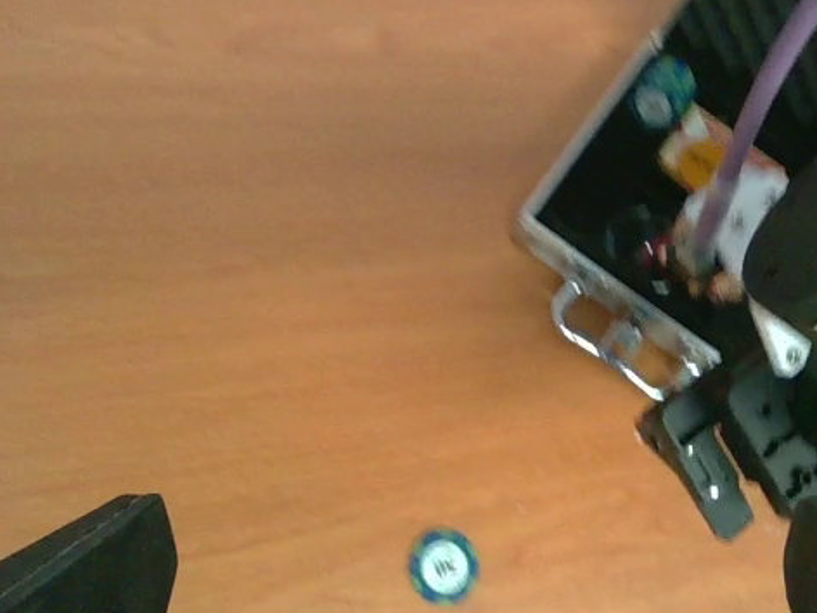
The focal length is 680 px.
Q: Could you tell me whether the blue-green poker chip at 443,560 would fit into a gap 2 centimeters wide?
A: no
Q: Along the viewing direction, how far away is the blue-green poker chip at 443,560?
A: 38.6 centimeters
